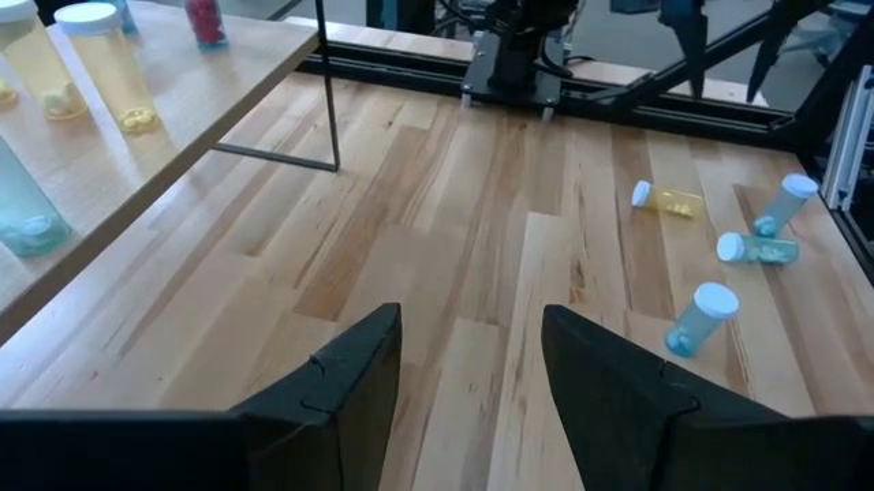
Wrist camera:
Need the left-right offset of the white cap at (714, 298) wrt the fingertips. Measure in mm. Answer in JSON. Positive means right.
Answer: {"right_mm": 176}
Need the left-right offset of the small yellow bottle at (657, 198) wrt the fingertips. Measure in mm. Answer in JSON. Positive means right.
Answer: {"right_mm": 211}
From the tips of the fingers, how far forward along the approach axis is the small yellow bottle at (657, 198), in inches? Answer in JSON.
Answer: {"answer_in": 13.6}
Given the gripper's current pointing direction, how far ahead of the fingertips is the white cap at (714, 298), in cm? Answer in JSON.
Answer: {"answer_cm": 17.3}
